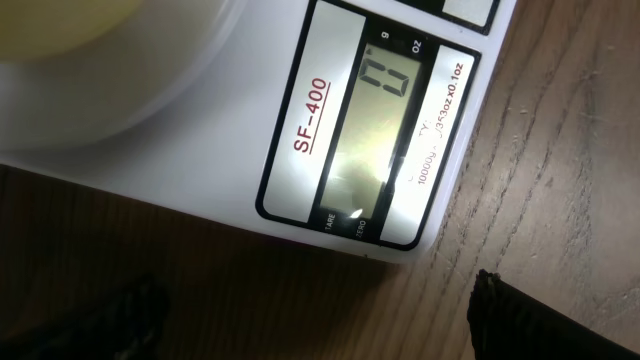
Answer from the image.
Which sits further from the lens, the point at (227,167) or the point at (136,274)? -> point at (136,274)
What is the depth value of the point at (30,267) (cm)? Leave out the unit. -> 12.4
I'd like the distance from the camera to the point at (437,148). (in cm) Leave out the unit. -> 10.6
Depth of the point at (519,325) from the viewer (cm)? Leave out the unit. -> 7.7
Figure out whether the point at (244,296) or the point at (265,103) is nearer the camera. -> point at (265,103)
Kindly provide the distance between the point at (136,274) and the point at (244,296). (in cm) Leave out the unit. -> 4.3
